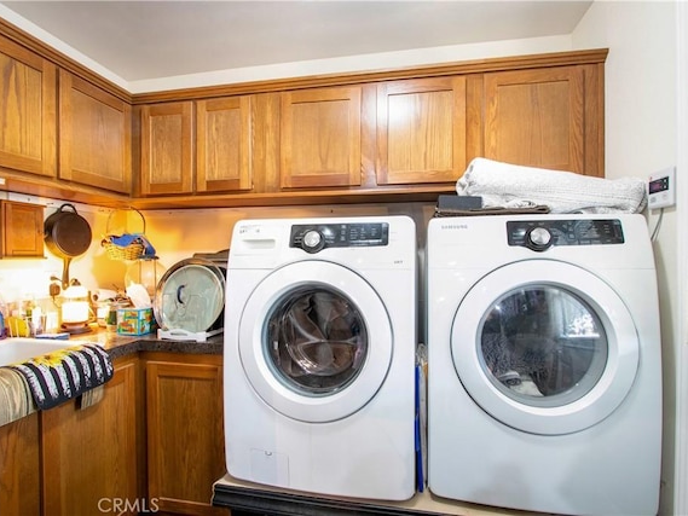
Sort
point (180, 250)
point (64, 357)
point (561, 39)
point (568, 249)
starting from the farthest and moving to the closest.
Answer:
point (180, 250)
point (561, 39)
point (64, 357)
point (568, 249)

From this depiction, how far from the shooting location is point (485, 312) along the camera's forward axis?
101 centimetres

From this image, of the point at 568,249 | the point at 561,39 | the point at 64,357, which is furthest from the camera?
the point at 561,39

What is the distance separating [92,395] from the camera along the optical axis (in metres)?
1.36

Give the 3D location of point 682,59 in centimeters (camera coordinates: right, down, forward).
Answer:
(98, -57, 97)

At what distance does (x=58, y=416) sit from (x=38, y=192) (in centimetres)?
110

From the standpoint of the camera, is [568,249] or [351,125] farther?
[351,125]

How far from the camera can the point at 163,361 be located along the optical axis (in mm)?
1624

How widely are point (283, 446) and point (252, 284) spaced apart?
1.74 ft

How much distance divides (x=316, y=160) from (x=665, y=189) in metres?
1.36

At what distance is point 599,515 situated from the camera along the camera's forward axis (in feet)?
3.11

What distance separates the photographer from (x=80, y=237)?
1.96 m

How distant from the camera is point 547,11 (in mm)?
1619

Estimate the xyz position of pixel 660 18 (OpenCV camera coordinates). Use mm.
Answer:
(1022, -771, 1083)

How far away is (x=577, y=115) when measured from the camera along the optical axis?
58.9 inches

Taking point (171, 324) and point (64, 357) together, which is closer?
point (64, 357)

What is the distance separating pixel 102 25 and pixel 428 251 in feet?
6.42

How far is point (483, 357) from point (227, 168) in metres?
1.52

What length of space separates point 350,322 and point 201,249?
55.2 inches

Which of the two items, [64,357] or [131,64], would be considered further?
[131,64]

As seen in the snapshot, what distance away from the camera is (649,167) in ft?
3.76

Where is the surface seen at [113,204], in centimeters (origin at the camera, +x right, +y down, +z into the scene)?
(-137, -32, 206)

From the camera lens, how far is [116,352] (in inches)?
58.5
